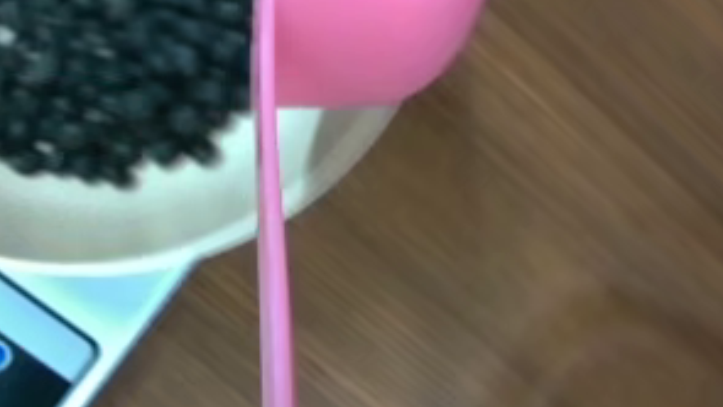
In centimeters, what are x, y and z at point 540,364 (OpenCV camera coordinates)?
(6.7, 6.1, 31.1)

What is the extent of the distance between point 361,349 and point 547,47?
13.6 centimetres

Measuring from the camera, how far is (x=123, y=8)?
0.225 meters

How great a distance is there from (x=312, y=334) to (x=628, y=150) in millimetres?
144

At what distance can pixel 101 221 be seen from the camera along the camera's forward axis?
0.206 m

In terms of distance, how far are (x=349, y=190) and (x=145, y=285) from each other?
83 mm

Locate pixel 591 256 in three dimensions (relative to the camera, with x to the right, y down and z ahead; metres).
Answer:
(0.088, 0.020, 0.317)

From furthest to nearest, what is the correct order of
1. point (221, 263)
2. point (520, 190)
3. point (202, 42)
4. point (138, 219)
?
point (520, 190), point (221, 263), point (202, 42), point (138, 219)

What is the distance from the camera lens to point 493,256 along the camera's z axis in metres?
0.306

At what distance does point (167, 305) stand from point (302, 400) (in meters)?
0.060

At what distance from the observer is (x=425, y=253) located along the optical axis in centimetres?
29.9

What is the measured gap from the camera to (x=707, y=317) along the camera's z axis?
1.083ft

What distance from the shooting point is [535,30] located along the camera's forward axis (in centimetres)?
31.2

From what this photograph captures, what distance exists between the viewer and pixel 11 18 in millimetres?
220

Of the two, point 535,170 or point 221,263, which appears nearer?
point 221,263

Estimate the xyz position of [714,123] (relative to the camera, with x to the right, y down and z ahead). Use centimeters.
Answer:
(14.1, -3.2, 33.2)

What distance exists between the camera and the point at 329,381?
288 millimetres

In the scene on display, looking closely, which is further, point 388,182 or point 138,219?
point 388,182

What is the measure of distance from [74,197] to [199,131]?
0.133 ft

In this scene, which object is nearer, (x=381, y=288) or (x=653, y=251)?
(x=381, y=288)

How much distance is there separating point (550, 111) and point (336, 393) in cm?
13.4

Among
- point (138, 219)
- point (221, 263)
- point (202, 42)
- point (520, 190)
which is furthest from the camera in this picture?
point (520, 190)

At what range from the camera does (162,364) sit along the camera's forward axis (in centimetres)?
27.3
